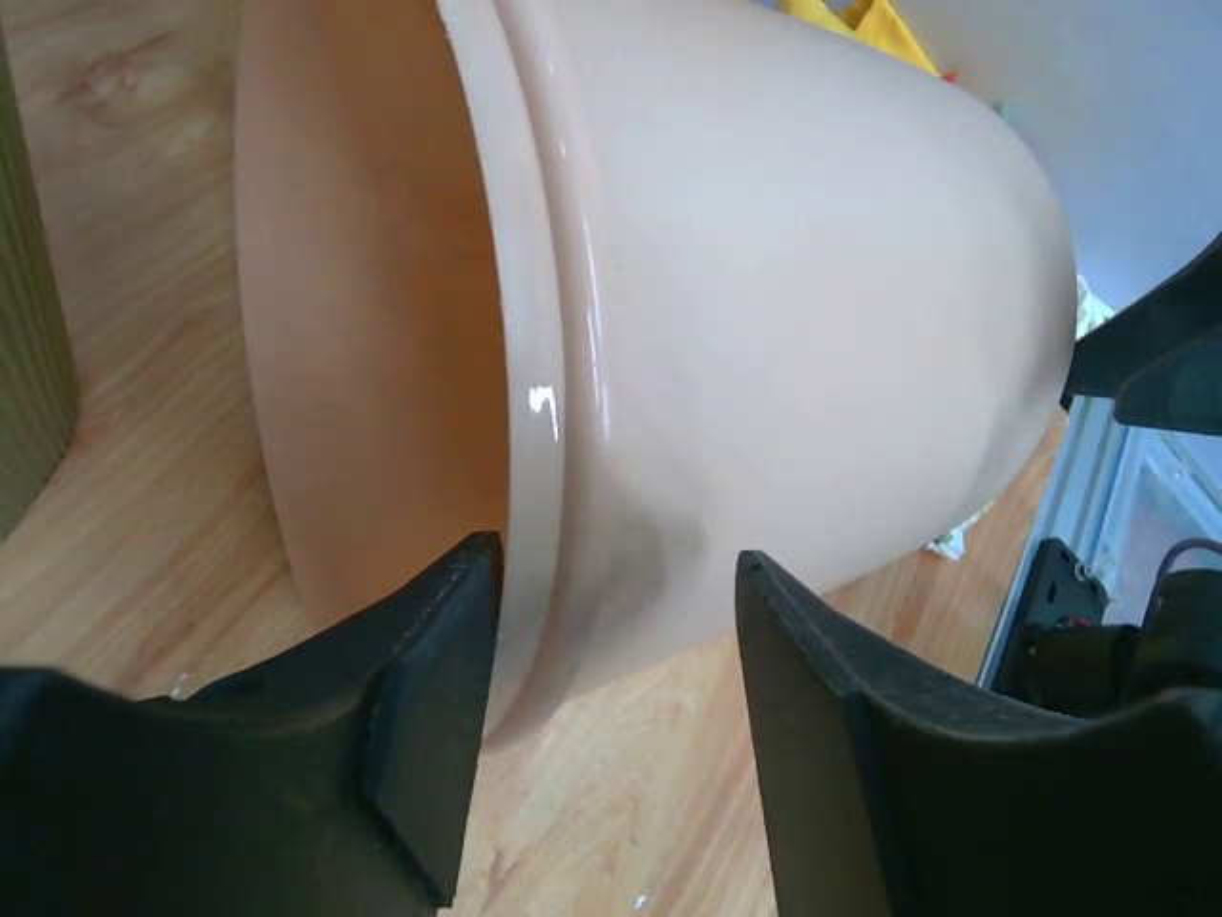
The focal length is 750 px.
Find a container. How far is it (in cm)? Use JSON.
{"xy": [638, 287], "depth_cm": 12.3}
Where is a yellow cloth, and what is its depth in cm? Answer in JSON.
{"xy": [884, 29], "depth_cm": 54.6}
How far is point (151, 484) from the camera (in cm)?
28.9
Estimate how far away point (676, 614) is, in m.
0.160
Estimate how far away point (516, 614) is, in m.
0.134
